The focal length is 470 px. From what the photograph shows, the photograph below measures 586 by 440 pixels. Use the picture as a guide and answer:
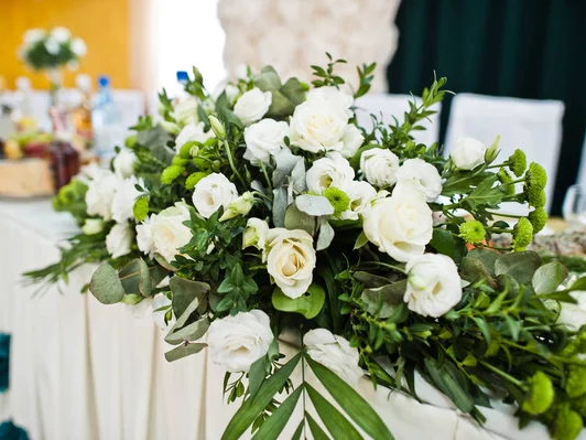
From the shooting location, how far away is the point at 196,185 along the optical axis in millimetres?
566

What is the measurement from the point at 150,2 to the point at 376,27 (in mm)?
3440

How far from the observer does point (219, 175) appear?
0.57m

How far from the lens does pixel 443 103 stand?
320 centimetres

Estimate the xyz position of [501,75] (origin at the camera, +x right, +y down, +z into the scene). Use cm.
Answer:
(133, -92, 299)

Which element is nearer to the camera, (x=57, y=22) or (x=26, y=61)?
(x=26, y=61)

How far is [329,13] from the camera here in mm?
3021

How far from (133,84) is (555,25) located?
4861 millimetres

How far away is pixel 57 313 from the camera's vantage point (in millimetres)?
1004

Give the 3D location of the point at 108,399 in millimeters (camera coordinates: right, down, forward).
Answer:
(-368, 358, 936)

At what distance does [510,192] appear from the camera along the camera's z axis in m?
0.58

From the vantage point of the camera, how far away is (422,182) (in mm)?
585

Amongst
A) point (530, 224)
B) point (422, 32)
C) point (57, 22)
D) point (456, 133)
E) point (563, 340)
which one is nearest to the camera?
point (563, 340)

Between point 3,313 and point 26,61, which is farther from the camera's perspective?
point 26,61

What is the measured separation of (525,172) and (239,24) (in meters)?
2.76

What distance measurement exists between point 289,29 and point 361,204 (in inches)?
110

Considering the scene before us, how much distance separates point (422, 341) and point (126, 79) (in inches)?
253

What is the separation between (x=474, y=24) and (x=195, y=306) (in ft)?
10.4

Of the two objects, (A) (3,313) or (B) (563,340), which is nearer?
(B) (563,340)

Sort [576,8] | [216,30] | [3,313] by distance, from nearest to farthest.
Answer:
[3,313] → [576,8] → [216,30]

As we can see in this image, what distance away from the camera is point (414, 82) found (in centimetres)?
345

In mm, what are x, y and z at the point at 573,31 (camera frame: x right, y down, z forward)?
(1636, -1099, 2734)

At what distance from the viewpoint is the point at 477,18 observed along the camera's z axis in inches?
120
